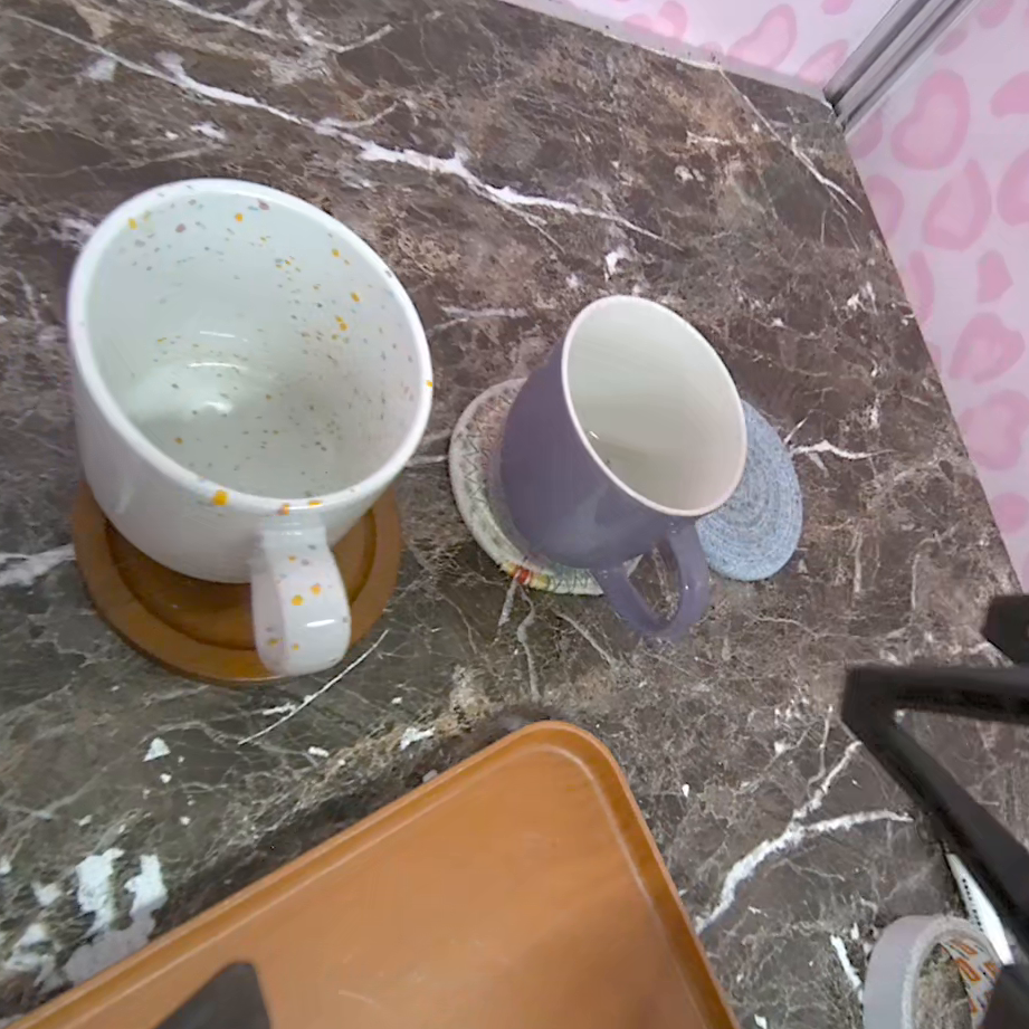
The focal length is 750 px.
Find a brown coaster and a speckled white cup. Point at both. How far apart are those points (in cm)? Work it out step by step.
Brown coaster: at (201, 616), depth ≈ 26.1 cm
Speckled white cup: at (248, 373), depth ≈ 28.2 cm
Difference across the image ≈ 8.4 cm
Depth difference = 28.2 − 26.1 = 2.1 cm
Distance = √(difference across the image² + depth difference²) = √(8.4² + 2.1²) = 8.7 cm
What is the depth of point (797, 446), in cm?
47.5
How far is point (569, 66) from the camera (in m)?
0.470
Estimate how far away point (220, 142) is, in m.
0.329
